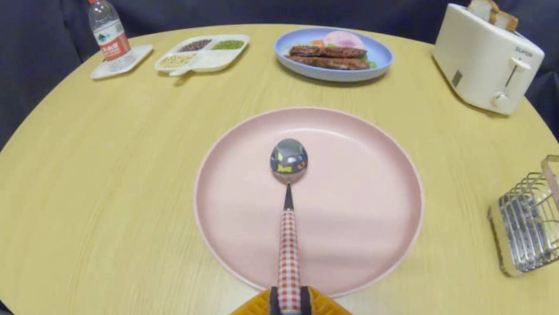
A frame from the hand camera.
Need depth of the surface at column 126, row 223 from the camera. 21.4 cm
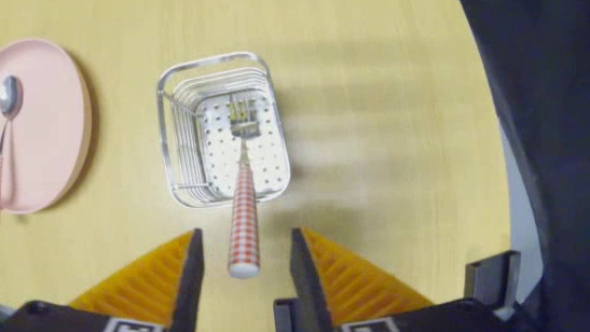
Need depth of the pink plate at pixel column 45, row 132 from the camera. 29.9 cm
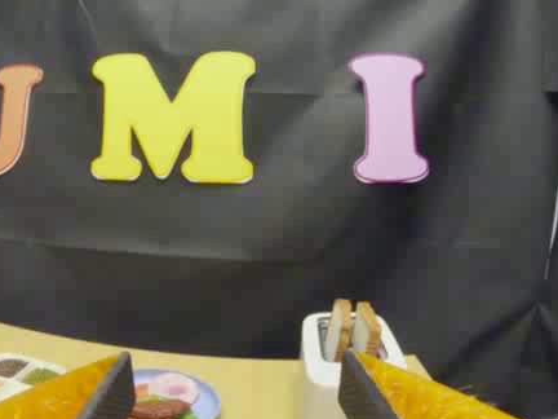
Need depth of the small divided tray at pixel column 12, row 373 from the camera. 53.2 cm
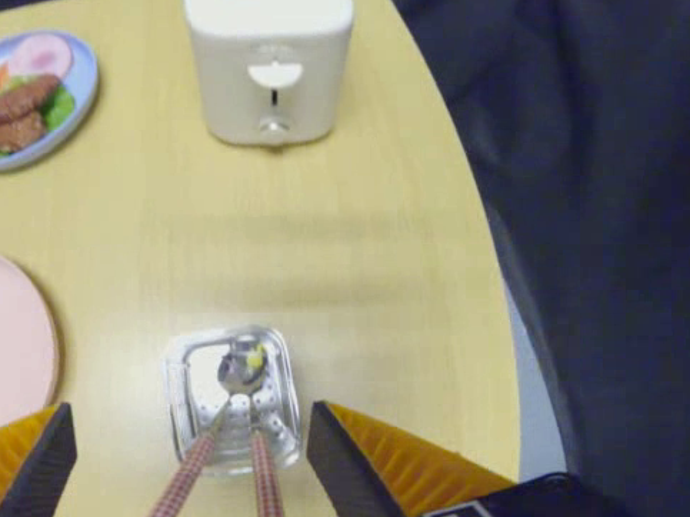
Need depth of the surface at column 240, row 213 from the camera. 40.4 cm
